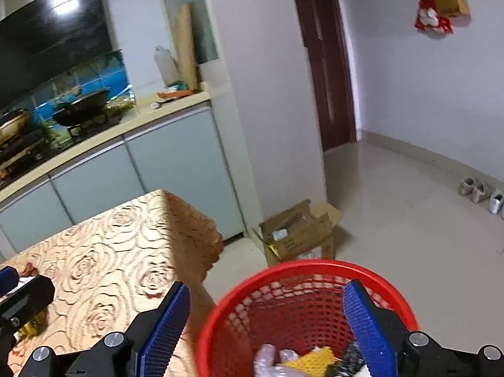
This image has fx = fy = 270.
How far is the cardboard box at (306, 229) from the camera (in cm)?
108.4
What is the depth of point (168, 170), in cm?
108.6
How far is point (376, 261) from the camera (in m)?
1.14
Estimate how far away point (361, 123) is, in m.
2.22
